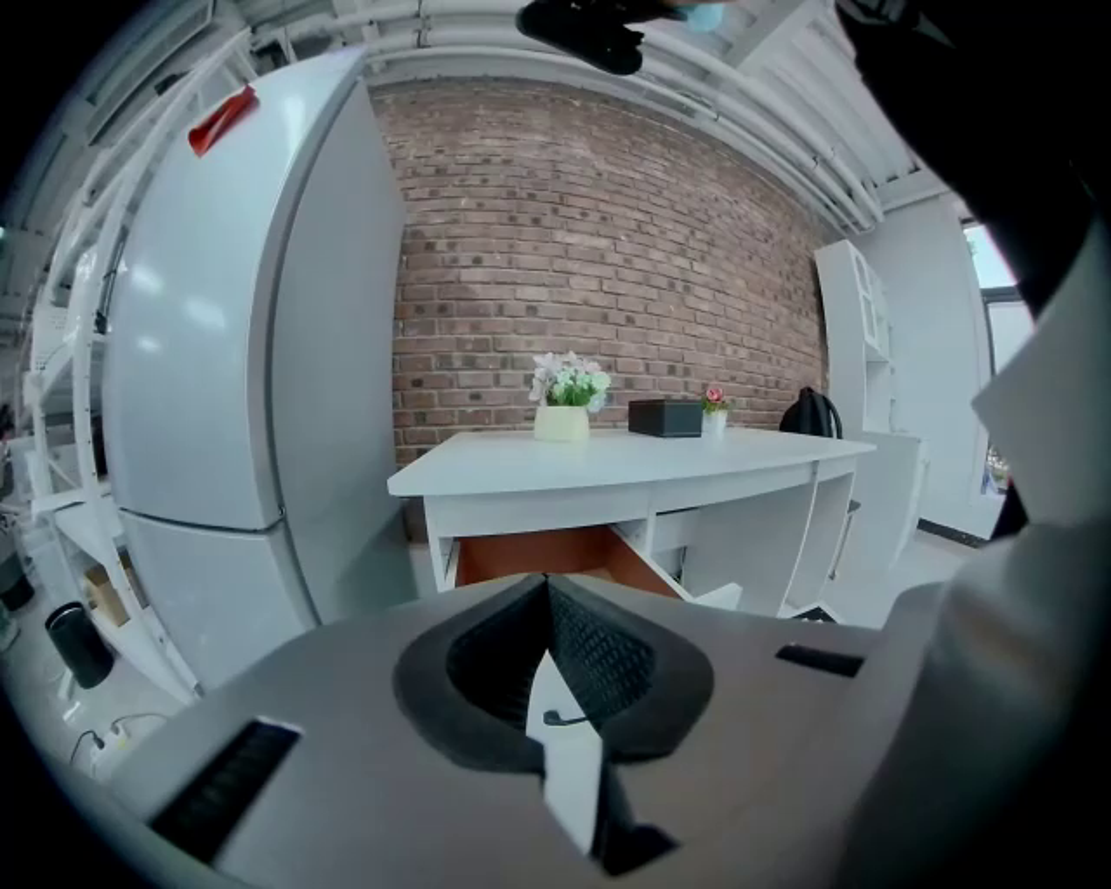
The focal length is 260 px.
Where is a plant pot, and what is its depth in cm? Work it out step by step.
Pixel: (558, 424)
Edge pixels: (535, 422), (587, 425)
Apparent span = √((587 - 535)² + (425 - 422)²) = 52 px
Real span ≈ 11.5 cm
Depth = focal length × real span / apparent span = 260 × 11.5 / 52 = 57.5 cm
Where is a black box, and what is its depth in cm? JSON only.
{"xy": [662, 417], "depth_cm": 62.4}
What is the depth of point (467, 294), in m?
0.77
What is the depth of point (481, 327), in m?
0.79
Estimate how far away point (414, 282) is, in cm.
72.1
